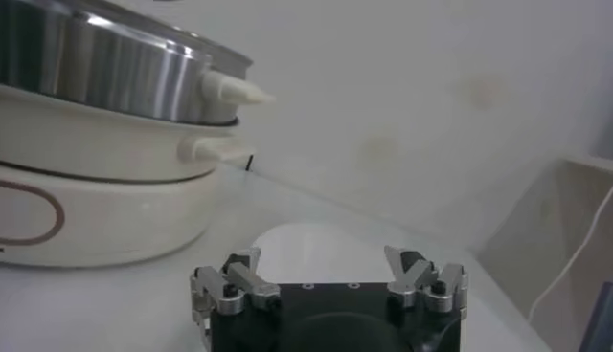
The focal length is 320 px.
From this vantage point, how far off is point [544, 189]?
64.9 centimetres

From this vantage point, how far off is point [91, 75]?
22.6 centimetres

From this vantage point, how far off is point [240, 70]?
33.1 centimetres

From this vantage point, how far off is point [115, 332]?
23.7 centimetres

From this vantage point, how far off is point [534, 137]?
63.0 centimetres

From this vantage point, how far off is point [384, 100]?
65.2 centimetres

